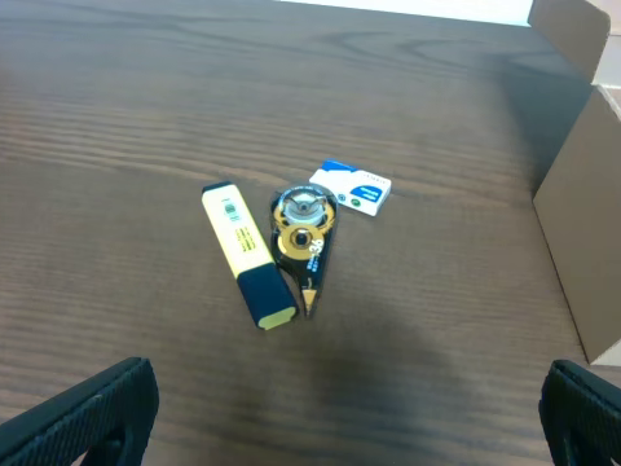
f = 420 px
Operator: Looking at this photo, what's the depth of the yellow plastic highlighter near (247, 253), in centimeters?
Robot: Around 25.8 cm
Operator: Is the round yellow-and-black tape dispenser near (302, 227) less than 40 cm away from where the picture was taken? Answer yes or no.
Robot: Yes
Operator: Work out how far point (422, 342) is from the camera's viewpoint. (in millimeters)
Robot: Around 236 mm
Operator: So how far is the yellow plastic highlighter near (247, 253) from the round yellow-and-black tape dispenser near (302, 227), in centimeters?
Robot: Around 4.0 cm
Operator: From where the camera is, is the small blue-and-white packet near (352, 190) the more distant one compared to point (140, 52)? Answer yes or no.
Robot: No
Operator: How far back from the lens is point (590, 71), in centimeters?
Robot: Around 24.9 cm
